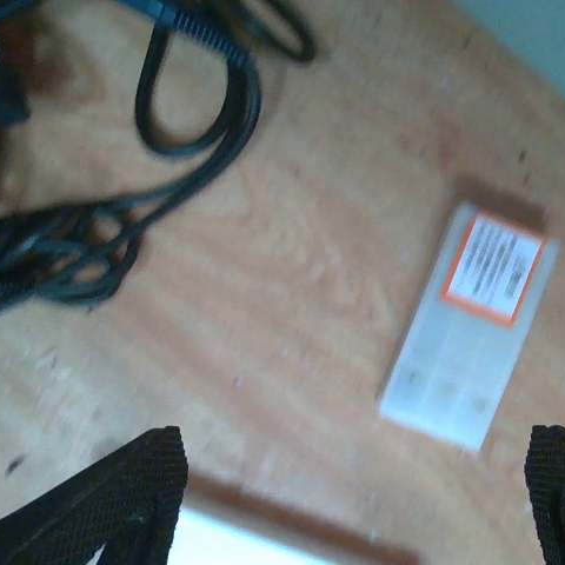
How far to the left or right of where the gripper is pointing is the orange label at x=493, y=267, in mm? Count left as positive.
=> -59
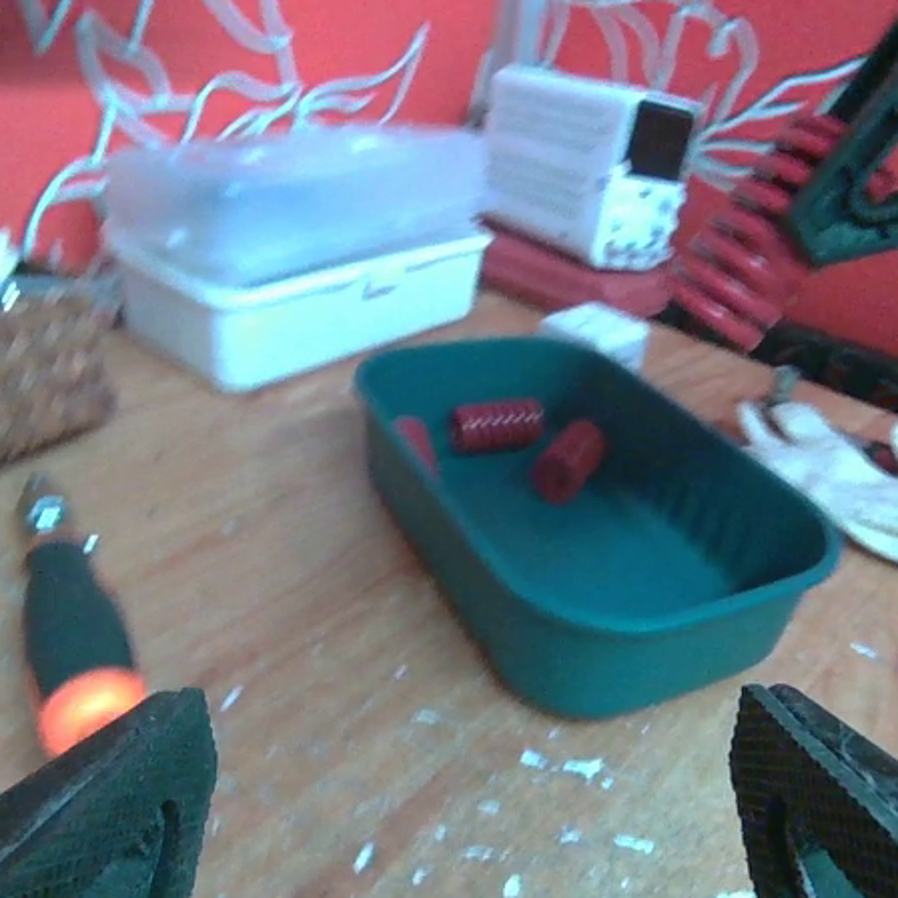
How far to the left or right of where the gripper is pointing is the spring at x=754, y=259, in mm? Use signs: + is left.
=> -64
